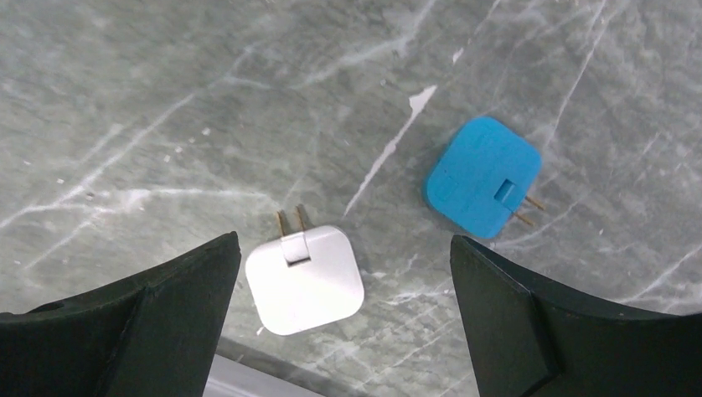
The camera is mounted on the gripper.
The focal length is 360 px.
**Question:** How far away from the viewer does the point at column 281, row 284 sit?
**Answer:** 21.8 centimeters

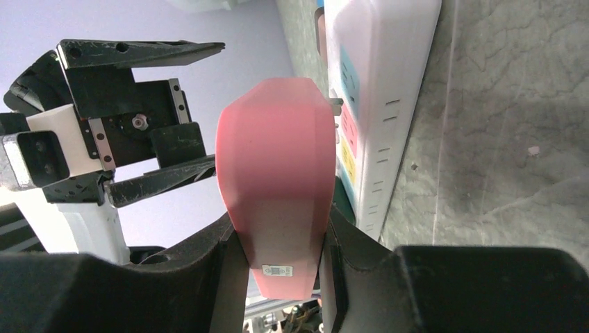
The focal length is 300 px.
**Question:** How far away from the viewer does the point at column 289, row 287 sit?
**Answer:** 14.2 centimeters

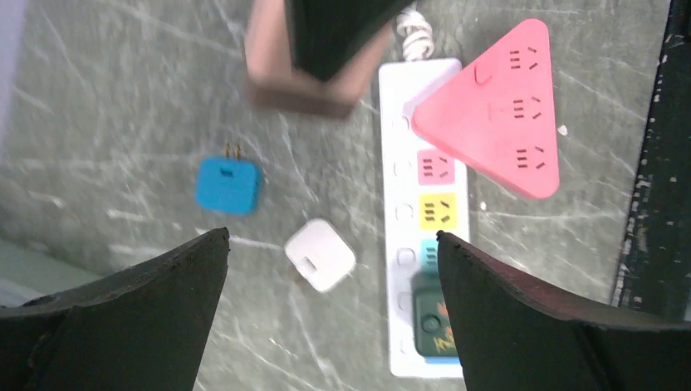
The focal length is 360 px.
**Question:** How far away from the viewer does the point at column 511, row 348 sit?
**Answer:** 8.3 centimeters

